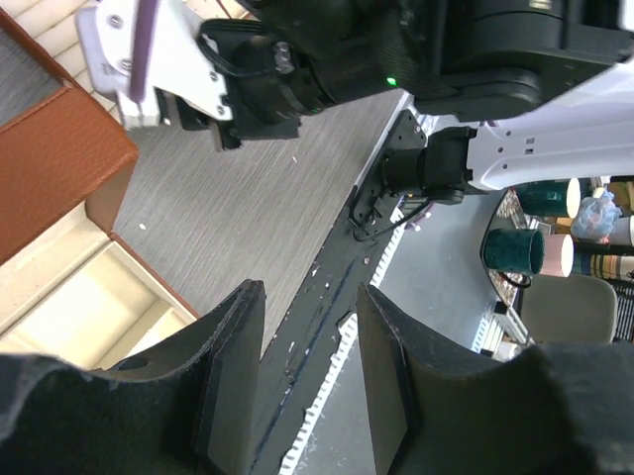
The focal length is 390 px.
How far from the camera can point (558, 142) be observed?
1.205 ft

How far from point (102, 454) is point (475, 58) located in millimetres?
188

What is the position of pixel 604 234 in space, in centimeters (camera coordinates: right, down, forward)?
(218.5, -4.2, 292.9)

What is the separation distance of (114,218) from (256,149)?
0.21 meters

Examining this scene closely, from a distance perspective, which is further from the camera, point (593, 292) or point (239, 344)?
point (593, 292)

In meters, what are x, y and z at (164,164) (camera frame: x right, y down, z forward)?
(-0.139, -0.068, 0.352)

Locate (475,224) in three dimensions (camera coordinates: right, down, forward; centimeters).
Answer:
(30.4, -3.0, 75.0)

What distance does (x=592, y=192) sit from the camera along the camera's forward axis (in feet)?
10.28

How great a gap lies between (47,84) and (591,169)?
46.3 centimetres

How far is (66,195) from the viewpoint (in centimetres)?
11.4

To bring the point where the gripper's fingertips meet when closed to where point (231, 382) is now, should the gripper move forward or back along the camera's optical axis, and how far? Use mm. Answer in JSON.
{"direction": "back", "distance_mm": 61}

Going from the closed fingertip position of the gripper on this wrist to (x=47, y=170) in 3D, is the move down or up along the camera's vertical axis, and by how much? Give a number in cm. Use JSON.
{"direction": "up", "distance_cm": 3.8}

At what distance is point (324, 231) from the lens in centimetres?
48.9

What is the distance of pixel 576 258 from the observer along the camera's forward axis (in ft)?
10.56

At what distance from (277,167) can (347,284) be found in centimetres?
18.4

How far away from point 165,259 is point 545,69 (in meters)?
0.32

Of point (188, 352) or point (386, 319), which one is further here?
point (386, 319)

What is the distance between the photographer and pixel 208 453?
7.0 centimetres

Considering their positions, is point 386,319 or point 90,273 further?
point 90,273

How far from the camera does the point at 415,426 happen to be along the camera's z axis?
2.55 inches

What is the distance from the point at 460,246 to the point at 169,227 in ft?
1.76

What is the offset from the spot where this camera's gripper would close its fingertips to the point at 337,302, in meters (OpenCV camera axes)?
(0.029, 0.064, 0.359)

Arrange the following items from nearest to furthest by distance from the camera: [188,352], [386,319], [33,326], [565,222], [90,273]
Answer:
1. [188,352]
2. [386,319]
3. [33,326]
4. [90,273]
5. [565,222]

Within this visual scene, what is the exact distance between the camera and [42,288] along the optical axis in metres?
0.24

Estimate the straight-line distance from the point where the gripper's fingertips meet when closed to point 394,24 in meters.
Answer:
0.12

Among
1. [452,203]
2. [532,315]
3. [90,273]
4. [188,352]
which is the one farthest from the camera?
[532,315]

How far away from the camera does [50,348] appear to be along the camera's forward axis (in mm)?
293
